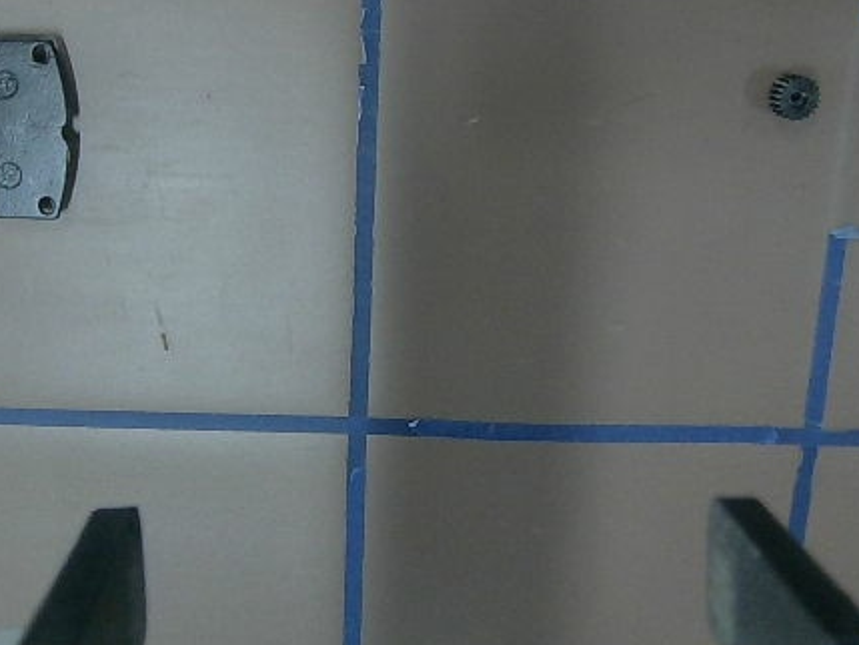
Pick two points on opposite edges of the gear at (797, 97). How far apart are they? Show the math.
True size ≈ 2.4 cm
Edges: (769, 97), (819, 97)
Size in pixels = 819 − 769 = 50 px
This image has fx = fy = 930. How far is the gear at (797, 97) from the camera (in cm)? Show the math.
Distance = focal length × true size ÷ size in pixels = 930 × 2.4 ÷ 50 = 44.6 cm
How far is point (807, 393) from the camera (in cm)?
48.9
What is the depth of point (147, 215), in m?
0.47
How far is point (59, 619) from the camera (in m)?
0.11
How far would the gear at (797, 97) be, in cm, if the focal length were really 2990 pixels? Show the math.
Distance = focal length × true size ÷ size in pixels = 2990 × 2.4 ÷ 50 = 143.5 cm
